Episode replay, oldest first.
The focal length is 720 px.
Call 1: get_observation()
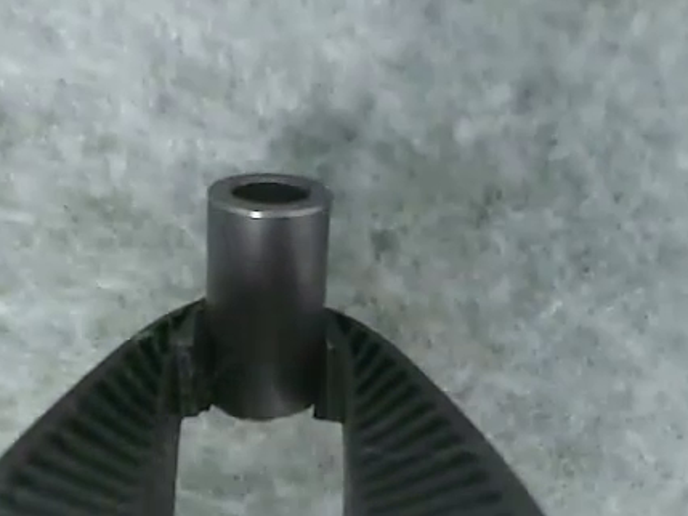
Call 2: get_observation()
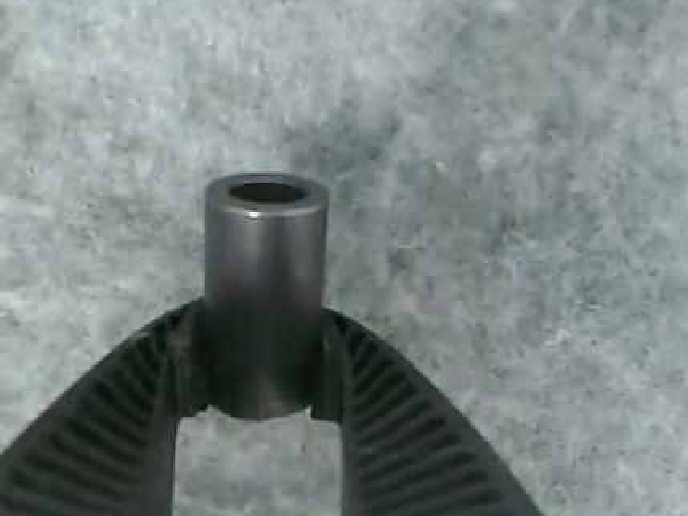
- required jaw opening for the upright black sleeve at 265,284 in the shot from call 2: 2 centimeters
